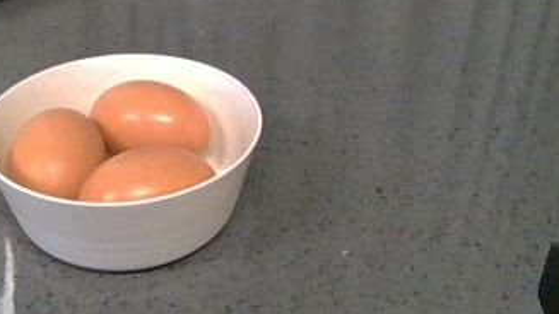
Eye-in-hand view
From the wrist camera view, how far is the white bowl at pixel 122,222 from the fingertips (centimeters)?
14.7 cm in a straight line.
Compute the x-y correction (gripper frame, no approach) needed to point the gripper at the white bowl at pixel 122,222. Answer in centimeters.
It's 3.5 cm left and 8.7 cm down in the gripper's frame.
